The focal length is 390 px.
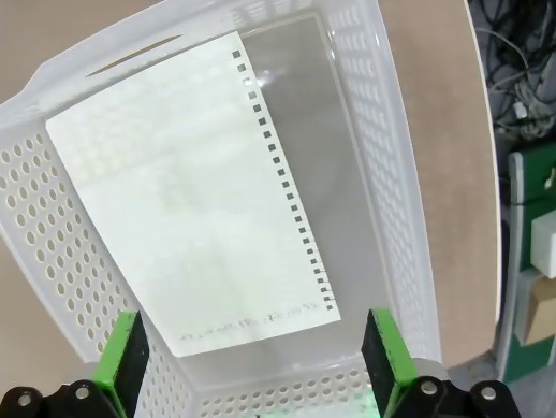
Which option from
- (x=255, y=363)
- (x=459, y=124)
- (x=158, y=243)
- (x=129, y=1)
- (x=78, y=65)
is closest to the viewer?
(x=78, y=65)

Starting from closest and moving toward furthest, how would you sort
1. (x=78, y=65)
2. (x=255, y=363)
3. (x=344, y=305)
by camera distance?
(x=78, y=65), (x=344, y=305), (x=255, y=363)

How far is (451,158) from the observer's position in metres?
0.24

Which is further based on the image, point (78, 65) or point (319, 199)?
point (319, 199)

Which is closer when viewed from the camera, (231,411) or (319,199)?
(319,199)

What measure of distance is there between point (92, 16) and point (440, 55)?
0.21m

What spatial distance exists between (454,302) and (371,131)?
171 millimetres

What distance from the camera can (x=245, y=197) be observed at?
0.804 feet

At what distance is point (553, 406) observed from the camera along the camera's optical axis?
62.51 inches

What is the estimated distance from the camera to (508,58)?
99.5 centimetres

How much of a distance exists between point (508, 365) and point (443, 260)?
140.5cm

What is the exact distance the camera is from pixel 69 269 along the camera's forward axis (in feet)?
0.71

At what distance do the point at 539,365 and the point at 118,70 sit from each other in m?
1.80

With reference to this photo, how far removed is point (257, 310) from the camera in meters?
0.28

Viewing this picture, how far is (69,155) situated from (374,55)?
198 mm

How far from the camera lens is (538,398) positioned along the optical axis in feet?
5.03

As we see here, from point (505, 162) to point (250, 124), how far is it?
3.772 feet

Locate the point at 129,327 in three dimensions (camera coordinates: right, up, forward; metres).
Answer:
(-0.050, -0.040, 0.120)

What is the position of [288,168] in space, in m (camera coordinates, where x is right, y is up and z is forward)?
(0.006, 0.025, 0.238)

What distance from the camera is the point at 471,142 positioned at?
0.767 ft

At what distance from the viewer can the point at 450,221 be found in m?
0.26

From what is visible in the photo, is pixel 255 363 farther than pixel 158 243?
Yes

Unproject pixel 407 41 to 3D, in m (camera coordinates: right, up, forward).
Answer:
(0.077, 0.098, 0.207)
